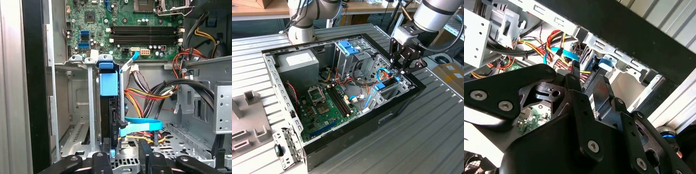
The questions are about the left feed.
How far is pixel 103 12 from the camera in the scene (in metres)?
0.32

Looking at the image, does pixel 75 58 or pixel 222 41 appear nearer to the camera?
pixel 75 58

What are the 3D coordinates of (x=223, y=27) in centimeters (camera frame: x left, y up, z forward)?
(-24.9, 13.7, 34.4)

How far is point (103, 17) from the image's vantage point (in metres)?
0.32

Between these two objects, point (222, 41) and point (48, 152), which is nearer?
point (48, 152)

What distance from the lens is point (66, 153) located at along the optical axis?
18.6 cm

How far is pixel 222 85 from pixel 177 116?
0.509 feet

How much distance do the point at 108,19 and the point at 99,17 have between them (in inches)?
0.80

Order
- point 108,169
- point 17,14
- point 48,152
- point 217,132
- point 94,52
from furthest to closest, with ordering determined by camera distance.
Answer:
point 17,14 → point 94,52 → point 217,132 → point 48,152 → point 108,169

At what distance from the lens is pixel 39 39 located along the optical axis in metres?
0.16

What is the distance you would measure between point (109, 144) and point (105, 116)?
0.03 metres

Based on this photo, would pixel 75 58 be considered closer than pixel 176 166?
No

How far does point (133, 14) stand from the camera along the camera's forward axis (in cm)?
32.0

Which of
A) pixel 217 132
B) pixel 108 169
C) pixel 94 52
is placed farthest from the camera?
pixel 94 52

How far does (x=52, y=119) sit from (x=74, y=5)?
0.819 feet

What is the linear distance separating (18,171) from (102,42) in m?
0.35

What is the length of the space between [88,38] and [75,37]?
2.7 cm

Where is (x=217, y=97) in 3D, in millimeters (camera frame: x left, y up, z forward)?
(-127, -13, 184)

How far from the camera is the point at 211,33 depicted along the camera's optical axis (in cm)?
34.3

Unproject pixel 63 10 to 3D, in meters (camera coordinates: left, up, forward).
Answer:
(0.106, 0.155, 0.303)

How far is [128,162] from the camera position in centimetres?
18.8

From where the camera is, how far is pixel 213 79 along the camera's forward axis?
0.778 ft

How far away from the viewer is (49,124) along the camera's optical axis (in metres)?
0.17
